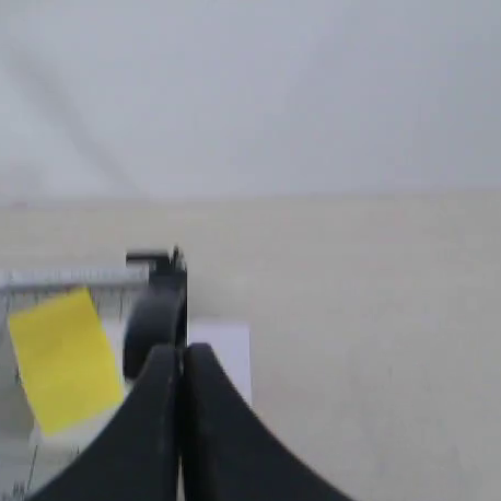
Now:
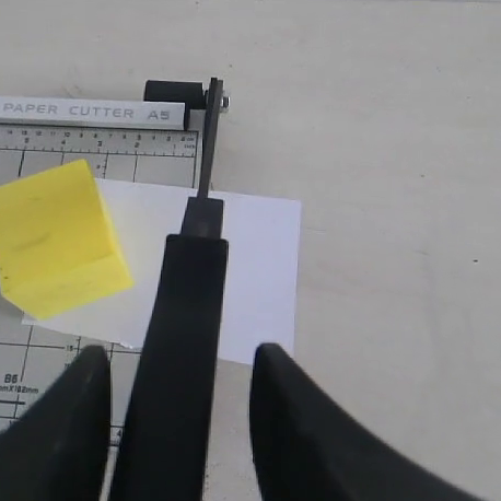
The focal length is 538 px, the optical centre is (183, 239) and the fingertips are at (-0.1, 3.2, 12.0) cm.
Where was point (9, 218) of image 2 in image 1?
[31, 333]
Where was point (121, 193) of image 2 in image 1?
[111, 330]
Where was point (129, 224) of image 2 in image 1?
[118, 352]
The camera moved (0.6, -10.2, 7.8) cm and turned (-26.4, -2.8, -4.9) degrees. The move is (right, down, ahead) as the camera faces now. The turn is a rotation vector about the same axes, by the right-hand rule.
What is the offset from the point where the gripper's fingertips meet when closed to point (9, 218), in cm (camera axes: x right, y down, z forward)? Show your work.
Same point in image 1: (31, 333)
Lens distortion: small
With the camera's turn undone = (31, 333) rotated by (26.4, 2.8, 4.9) degrees = (58, 68)
Parallax in y = 68 - 218 = -150 px
Pixels from centre = 68 - 239 = -171 px
Depth = (focal length × move down - pixels from centre × move ahead) / parallax = (538 × (-10.2) - (-171) × 7.8) / (-150) = (-5487.6 - (-1333.8)) / (-150) = -4153.8 / (-150) = 27.7 cm
Right of the camera = (x - centre x) × depth / focal length = (9 - 183) × 27.7 / 538 = -9.0 cm
Down from the camera = (y - centre y) × depth / focal length = (218 - 239) × 27.7 / 538 = -1.1 cm
From the fingertips = (right, down, depth) - fingertips = (-9.0, -1.1, 27.7) - (-0.1, 3.2, 12.0) = (-8.9, -4.3, 15.7) cm
Between the fingers? no
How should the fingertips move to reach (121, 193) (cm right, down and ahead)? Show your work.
Same point in image 1: (111, 330)
Lens distortion: small
With the camera's turn undone = (111, 330) rotated by (26.4, 2.8, 4.9) degrees = (139, 71)
Parallax in y = 71 - 193 = -122 px
Pixels from centre = 71 - 239 = -168 px
Depth = (focal length × move down - pixels from centre × move ahead) / parallax = (538 × (-10.2) - (-168) × 7.8) / (-122) = (-5487.6 - (-1310.4)) / (-122) = -4177.2 / (-122) = 34.2 cm
Right of the camera = (x - centre x) × depth / focal length = (121 - 183) × 34.2 / 538 = -3.9 cm
Down from the camera = (y - centre y) × depth / focal length = (193 - 239) × 34.2 / 538 = -2.9 cm
From the fingertips = (right, down, depth) - fingertips = (-3.9, -2.9, 34.2) - (-0.1, 3.2, 12.0) = (-3.8, -6.1, 22.2) cm
Between the fingers? no
